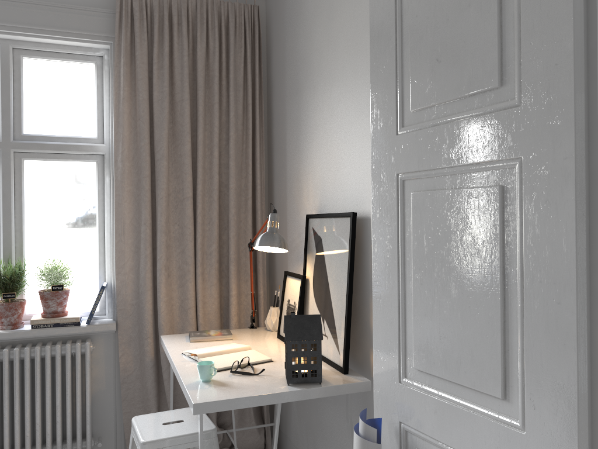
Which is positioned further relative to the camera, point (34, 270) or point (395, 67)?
point (34, 270)

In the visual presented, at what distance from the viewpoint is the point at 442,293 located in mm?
1349

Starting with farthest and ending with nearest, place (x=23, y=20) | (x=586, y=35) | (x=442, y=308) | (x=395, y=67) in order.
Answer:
(x=23, y=20) → (x=395, y=67) → (x=442, y=308) → (x=586, y=35)

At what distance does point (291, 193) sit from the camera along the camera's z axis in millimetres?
2778

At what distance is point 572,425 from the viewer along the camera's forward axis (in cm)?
104

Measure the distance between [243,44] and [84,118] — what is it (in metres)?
1.01

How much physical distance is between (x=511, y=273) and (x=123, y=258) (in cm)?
217

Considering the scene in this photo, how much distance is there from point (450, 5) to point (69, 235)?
239cm

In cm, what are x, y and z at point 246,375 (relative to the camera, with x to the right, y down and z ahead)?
(-20, 58, 196)

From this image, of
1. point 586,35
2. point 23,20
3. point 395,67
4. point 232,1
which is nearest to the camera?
point 586,35

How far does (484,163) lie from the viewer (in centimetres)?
123

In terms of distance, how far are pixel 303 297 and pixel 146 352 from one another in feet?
3.26

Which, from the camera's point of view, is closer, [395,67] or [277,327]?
[395,67]

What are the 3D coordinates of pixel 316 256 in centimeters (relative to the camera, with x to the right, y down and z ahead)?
(8, 15, 231)

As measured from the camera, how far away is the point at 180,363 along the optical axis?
7.00 ft

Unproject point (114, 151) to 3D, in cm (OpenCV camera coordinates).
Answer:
(-102, -39, 286)

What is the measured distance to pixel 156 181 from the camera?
2824 millimetres

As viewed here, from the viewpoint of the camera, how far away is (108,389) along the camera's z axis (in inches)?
113

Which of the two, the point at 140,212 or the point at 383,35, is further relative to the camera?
the point at 140,212

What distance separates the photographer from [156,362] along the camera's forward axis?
9.29 ft

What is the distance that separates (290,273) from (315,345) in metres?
0.61

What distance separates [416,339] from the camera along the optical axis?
1.44 meters

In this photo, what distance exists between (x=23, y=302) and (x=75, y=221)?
1.67 ft
